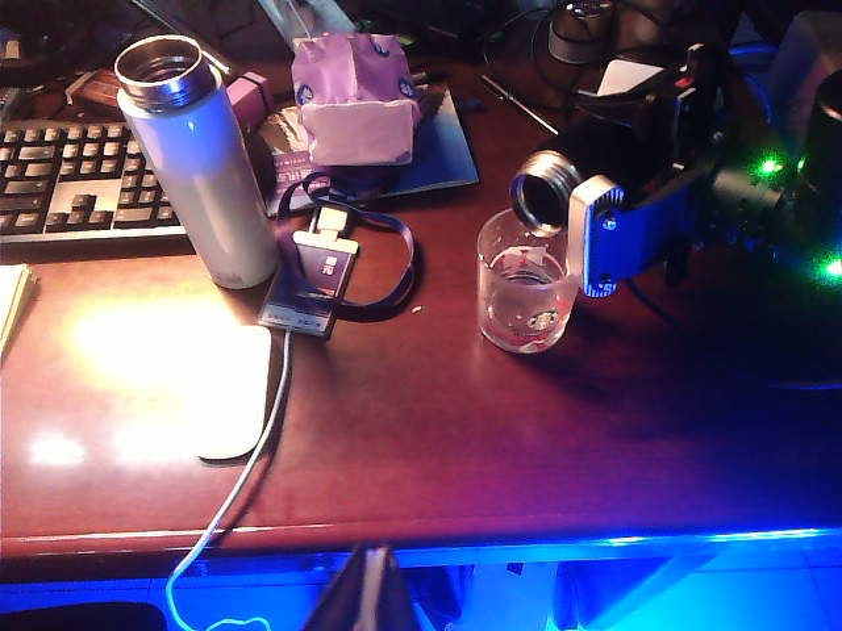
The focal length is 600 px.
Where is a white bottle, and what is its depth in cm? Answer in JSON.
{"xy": [174, 101], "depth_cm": 36.9}
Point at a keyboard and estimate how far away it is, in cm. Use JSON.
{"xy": [76, 183], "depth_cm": 55.7}
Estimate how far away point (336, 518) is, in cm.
40.8
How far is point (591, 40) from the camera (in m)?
0.667
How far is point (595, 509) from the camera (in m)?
0.408
